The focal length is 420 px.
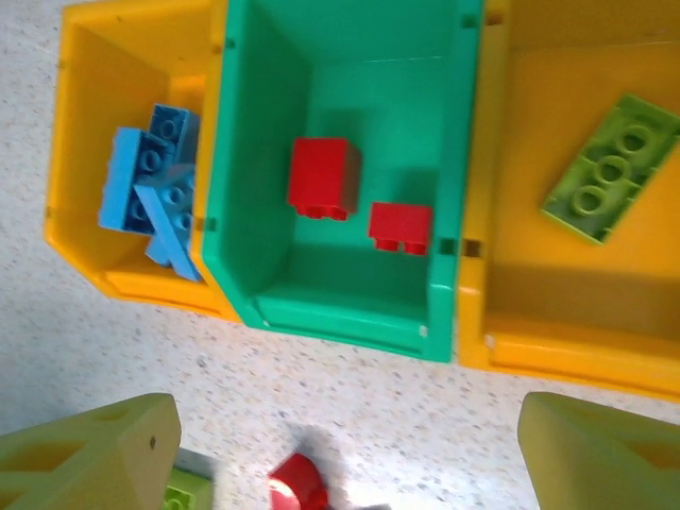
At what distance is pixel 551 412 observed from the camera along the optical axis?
0.08 metres

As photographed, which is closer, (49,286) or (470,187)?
(470,187)

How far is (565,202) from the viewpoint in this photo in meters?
0.21

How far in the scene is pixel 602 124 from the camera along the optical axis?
0.20 meters

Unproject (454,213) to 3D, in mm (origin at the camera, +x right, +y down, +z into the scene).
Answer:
(43, -18, 160)

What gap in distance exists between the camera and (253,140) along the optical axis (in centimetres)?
22.0

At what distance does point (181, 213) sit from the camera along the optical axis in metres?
0.23

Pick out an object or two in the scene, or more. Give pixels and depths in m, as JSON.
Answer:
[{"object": "orange-yellow bin", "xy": [85, 117], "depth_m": 0.256}, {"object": "containers", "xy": [351, 319], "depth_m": 0.212}]

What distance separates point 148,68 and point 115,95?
3.5cm

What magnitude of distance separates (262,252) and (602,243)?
0.17 meters

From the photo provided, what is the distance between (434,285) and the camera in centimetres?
16.3

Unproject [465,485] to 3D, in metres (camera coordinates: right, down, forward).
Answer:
(0.070, 0.128, 0.233)

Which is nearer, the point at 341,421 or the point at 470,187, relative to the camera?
the point at 470,187

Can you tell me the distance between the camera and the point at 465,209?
0.16 m

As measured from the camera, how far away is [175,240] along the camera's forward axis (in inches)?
9.32

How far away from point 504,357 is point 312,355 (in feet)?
0.40

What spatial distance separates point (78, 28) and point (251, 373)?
23.9 cm

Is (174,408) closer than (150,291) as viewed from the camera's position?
Yes
